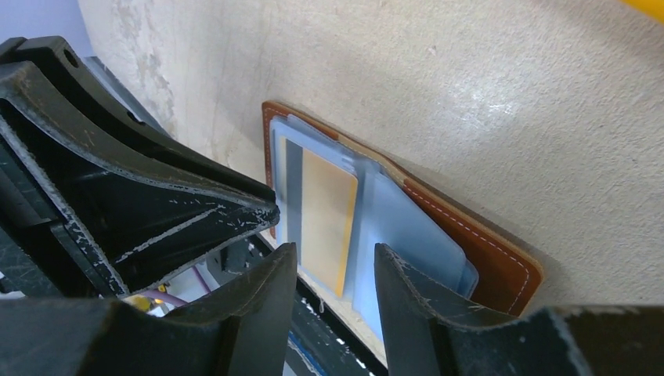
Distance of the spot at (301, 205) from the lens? Its depth is about 189 millimeters.
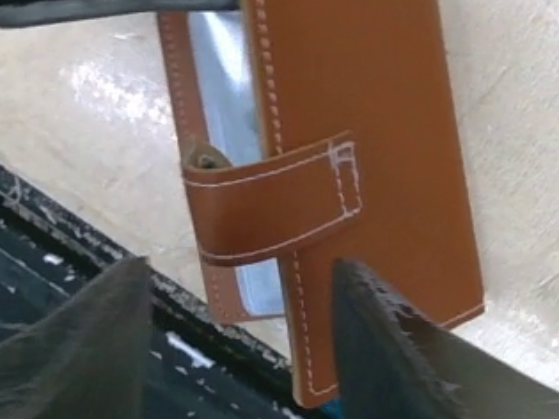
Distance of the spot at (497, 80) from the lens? Its depth is about 217 millimeters.
